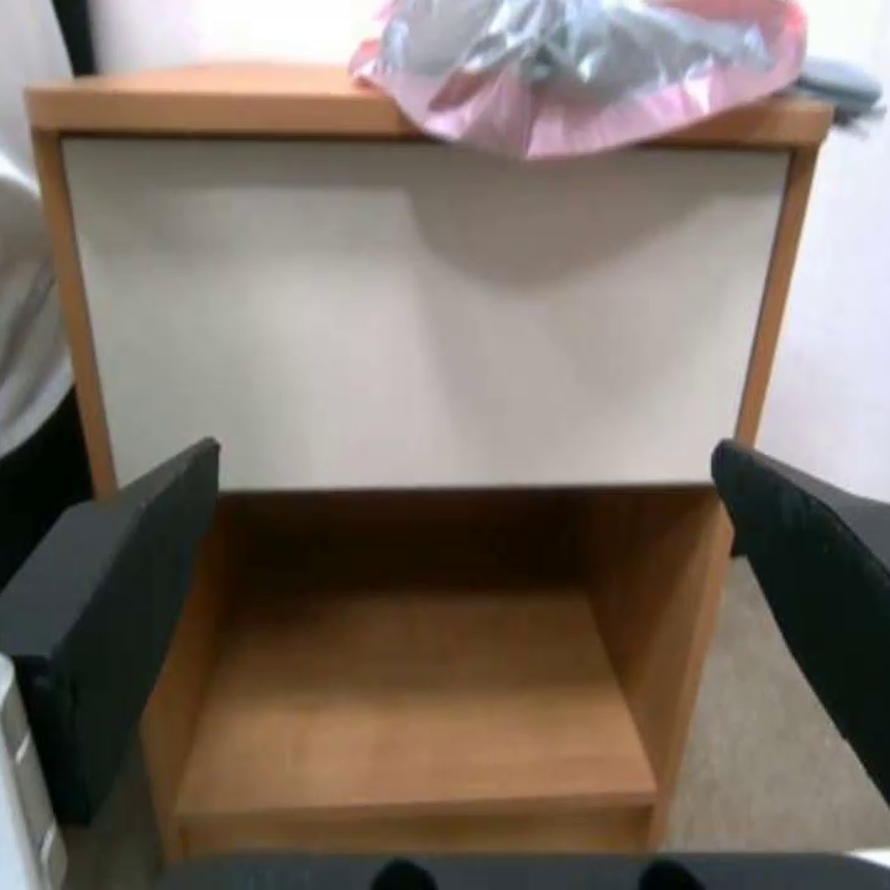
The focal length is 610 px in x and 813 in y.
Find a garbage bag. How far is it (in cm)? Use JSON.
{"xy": [582, 62], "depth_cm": 23.7}
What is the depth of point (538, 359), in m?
0.33
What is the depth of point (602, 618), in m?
0.57
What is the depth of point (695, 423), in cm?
34.8
